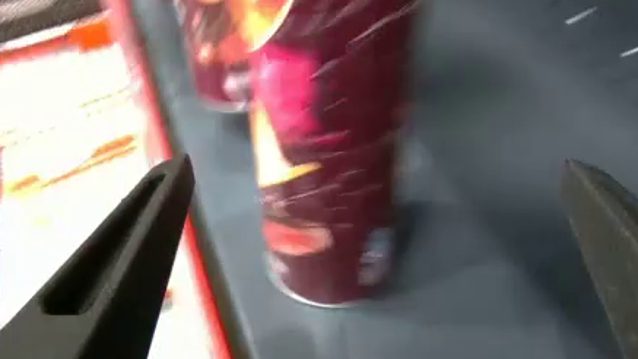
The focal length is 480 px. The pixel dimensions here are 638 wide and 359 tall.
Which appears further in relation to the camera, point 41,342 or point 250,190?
point 250,190

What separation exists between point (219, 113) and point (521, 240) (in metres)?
0.215

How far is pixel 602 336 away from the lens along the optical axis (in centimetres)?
21.3

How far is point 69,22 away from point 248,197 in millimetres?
548

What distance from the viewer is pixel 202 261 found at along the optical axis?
258mm

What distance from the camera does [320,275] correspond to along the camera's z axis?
21.6 centimetres

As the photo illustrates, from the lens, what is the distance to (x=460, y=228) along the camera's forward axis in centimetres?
26.0

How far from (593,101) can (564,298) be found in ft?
0.549

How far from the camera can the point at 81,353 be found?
71mm

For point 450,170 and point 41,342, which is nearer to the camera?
point 41,342

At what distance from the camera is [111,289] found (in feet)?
0.269

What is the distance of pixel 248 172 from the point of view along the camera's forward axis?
29.9 centimetres

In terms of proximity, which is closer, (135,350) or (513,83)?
(135,350)

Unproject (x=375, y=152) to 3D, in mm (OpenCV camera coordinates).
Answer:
(21, -10, 174)

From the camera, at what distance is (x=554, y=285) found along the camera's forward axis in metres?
0.233

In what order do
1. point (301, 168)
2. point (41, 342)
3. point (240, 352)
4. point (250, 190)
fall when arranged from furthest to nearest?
point (250, 190), point (240, 352), point (301, 168), point (41, 342)

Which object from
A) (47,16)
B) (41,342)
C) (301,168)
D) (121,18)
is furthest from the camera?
(47,16)

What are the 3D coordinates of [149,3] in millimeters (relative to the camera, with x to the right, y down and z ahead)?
(-155, -162, 447)

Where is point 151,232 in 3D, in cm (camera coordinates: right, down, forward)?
(-3.3, 1.1, 9.6)

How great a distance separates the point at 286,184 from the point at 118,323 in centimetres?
10.7

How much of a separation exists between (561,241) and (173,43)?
13.08 inches

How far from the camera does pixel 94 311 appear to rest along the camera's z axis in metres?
0.078

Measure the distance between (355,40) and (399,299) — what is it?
0.456 ft
